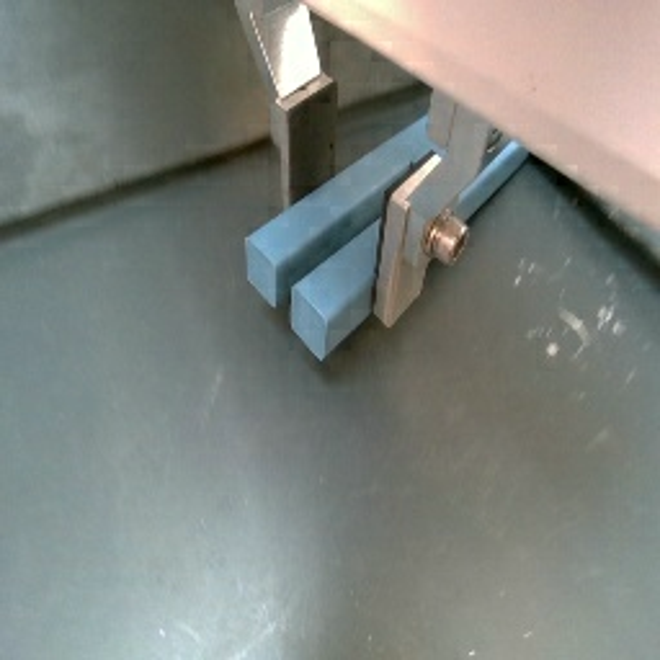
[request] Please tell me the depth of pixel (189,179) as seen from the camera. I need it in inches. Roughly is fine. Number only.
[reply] 8
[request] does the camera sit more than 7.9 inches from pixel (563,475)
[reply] No
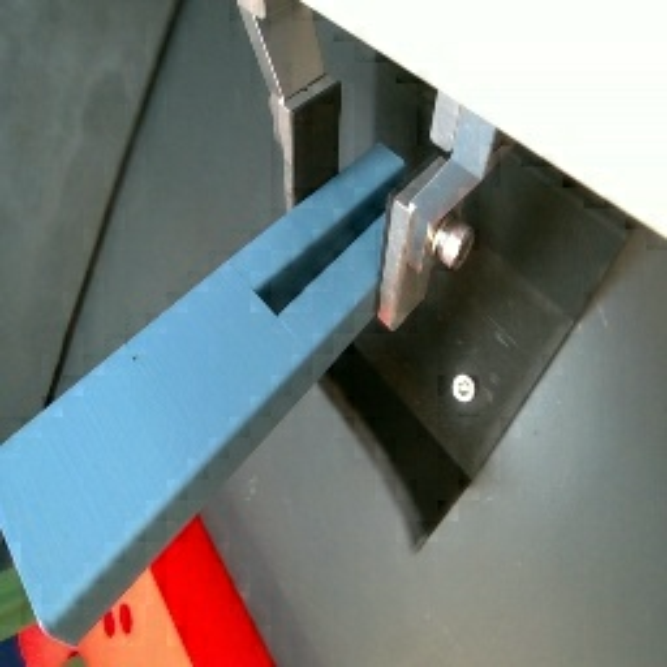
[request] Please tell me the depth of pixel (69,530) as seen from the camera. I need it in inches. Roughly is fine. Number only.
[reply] 4
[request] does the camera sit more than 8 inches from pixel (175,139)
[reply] Yes
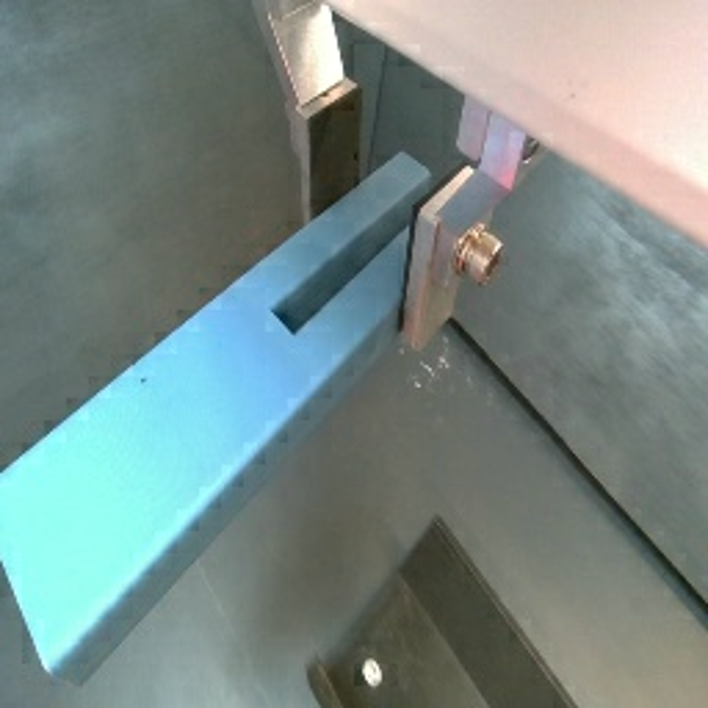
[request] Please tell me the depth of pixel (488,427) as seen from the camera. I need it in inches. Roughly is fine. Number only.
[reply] 14
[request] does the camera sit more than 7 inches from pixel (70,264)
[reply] Yes
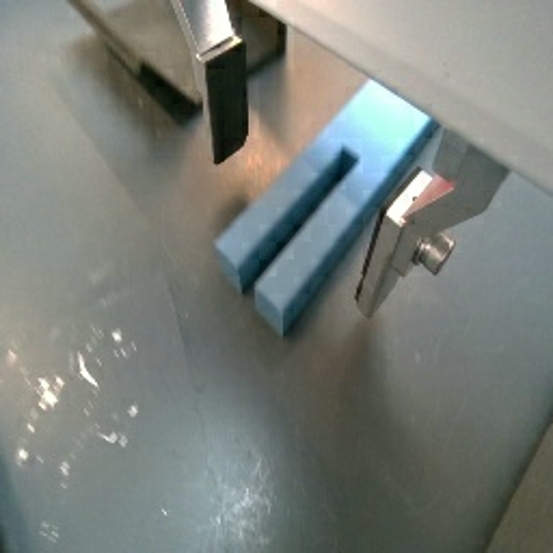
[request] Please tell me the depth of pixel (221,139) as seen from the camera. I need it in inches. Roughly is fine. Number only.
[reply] 6
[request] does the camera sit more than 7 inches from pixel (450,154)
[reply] No
